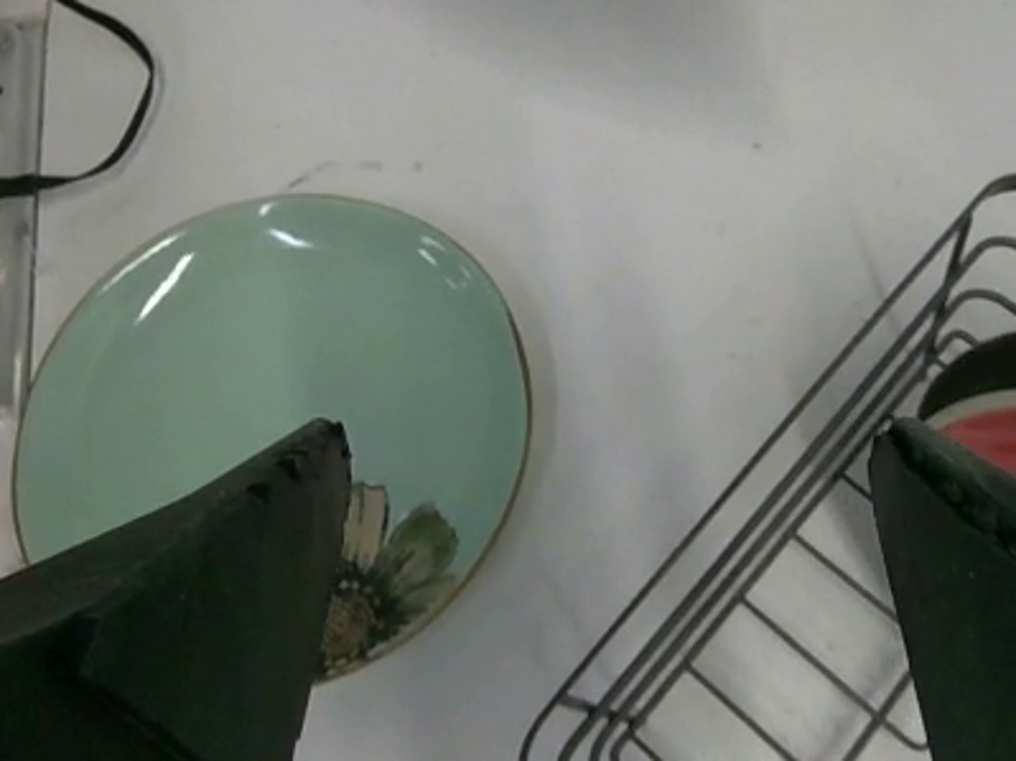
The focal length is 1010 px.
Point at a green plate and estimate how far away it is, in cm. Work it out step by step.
Location: (278, 314)
Opposite edges: (64, 326), (510, 499)
Apparent size = √((510 − 64)² + (499 − 326)²) = 478 px
Real size ≈ 19.2 cm
Depth = focal length × real size / apparent size = 1010 × 19.2 / 478 = 40.6 cm
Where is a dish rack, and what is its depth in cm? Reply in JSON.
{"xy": [737, 739], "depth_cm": 35.3}
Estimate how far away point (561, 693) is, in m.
0.359
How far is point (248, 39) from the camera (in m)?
0.477
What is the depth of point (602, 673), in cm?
36.2
